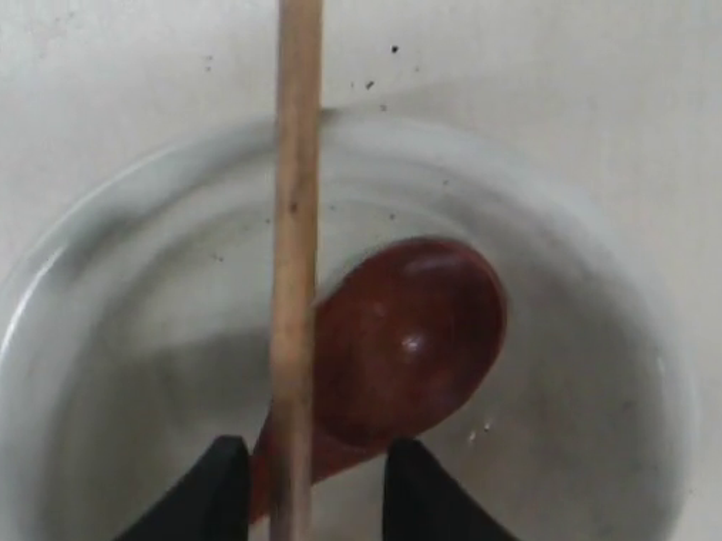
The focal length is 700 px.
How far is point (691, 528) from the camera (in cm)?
19.7
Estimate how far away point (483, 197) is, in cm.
11.8
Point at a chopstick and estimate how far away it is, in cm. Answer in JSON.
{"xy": [296, 157], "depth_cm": 9.9}
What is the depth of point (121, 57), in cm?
15.1
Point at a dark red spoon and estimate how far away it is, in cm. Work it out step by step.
Position in the image: (410, 326)
Edge pixels: (351, 273), (429, 428)
Span in pixels = √((429 - 351)² + (428 - 273)²) = 174 px
Physical span ≈ 3.9 cm
Depth = focal length × physical span / span in pixels = 700 × 3.9 / 174 = 15.7 cm
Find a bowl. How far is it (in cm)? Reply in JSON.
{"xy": [123, 349], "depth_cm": 16.1}
